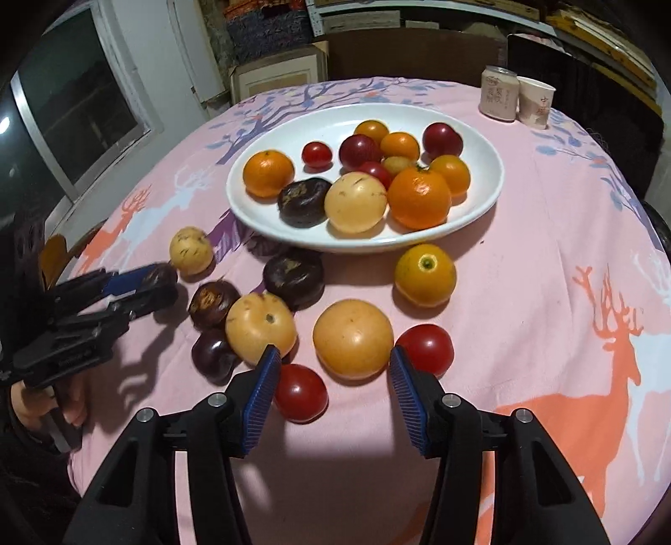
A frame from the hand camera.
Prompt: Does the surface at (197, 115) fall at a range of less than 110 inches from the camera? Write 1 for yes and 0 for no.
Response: 1

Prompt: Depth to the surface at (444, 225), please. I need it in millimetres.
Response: around 138 millimetres

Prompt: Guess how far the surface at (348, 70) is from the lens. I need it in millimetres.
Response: around 954 millimetres

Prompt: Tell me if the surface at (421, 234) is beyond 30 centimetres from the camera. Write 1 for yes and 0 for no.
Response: 0

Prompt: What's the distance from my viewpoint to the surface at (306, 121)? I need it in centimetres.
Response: around 27.8 centimetres

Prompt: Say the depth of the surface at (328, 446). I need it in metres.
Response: around 0.117 metres

